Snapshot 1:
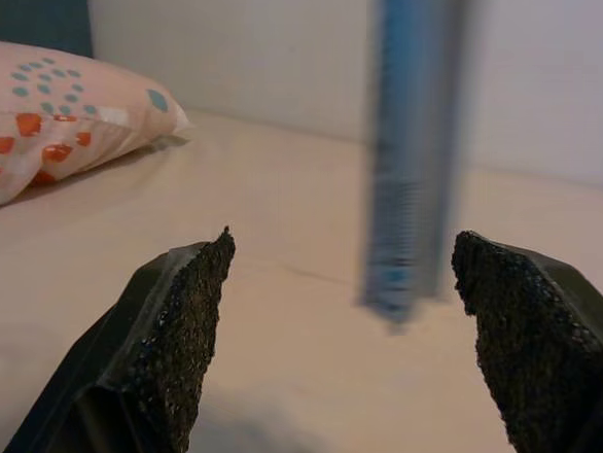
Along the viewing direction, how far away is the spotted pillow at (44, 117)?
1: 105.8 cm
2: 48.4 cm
2
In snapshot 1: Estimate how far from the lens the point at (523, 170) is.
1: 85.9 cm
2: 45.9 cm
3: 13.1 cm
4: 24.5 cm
1
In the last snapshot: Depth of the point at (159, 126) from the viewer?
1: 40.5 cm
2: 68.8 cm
2
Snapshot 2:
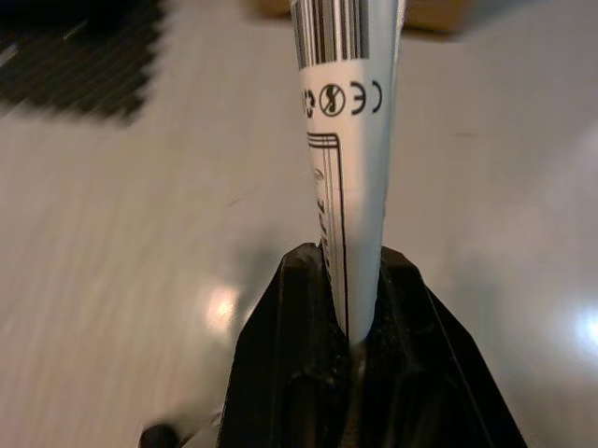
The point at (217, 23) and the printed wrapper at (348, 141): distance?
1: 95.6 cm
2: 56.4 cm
1
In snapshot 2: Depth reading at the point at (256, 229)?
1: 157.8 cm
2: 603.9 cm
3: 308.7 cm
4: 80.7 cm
4
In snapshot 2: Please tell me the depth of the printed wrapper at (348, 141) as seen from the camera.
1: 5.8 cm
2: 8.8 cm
1
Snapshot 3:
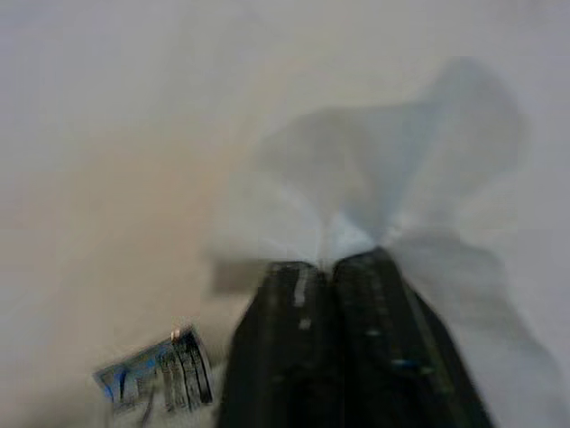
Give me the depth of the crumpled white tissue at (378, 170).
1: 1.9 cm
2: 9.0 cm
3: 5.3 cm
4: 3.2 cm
2
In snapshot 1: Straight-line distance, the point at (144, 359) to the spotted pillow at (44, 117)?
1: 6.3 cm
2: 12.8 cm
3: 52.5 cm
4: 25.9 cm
3
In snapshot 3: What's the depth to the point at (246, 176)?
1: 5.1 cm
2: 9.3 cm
2
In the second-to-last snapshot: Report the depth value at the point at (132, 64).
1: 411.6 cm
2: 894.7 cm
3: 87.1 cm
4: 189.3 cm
3
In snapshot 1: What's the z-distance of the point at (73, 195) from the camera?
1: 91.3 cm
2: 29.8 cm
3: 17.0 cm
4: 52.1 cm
4
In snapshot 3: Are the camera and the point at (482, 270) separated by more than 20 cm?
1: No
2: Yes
1
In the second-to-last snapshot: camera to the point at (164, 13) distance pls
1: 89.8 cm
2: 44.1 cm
1
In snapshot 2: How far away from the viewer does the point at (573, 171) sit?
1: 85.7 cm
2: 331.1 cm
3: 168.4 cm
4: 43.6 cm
1
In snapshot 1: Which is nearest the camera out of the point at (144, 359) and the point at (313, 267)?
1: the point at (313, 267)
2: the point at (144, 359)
2
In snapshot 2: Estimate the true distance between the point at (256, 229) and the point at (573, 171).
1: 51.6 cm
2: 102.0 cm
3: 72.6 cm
3
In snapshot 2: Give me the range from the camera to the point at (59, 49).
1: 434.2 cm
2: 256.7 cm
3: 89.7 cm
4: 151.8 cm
3
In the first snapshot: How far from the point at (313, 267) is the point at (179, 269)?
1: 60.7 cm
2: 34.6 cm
2
